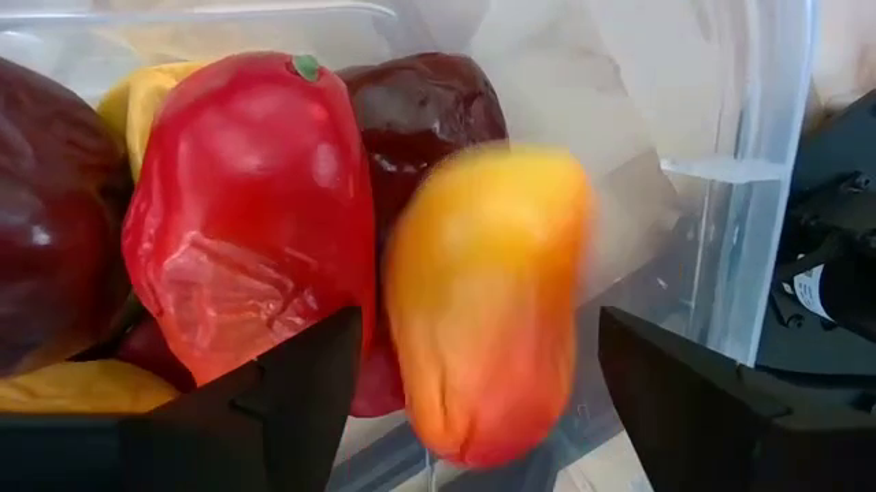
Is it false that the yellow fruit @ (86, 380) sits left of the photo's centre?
no
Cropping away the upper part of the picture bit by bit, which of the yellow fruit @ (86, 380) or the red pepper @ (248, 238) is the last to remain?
the yellow fruit
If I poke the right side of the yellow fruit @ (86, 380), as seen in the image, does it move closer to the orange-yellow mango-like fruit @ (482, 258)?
no
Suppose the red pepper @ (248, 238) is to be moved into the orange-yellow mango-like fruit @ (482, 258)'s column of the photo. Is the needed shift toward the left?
no
